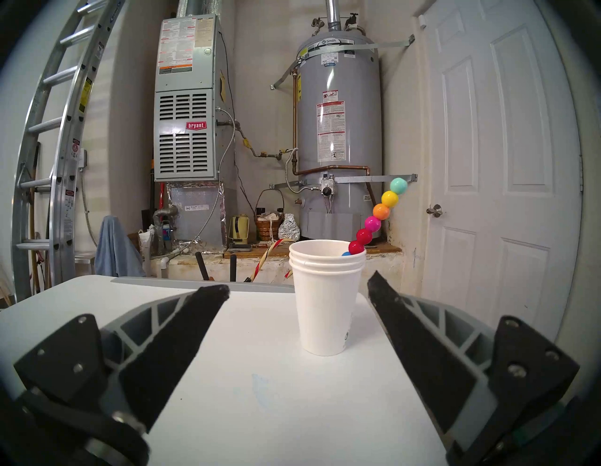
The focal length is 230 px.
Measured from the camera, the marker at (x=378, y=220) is 0.8 feet away.
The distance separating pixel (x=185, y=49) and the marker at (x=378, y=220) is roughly 5.1 feet.
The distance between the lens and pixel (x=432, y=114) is 3.8 feet.
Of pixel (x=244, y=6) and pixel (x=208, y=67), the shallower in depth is pixel (x=208, y=67).
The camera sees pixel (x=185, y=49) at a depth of 3.8 feet.
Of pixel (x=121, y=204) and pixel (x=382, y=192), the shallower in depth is pixel (x=121, y=204).
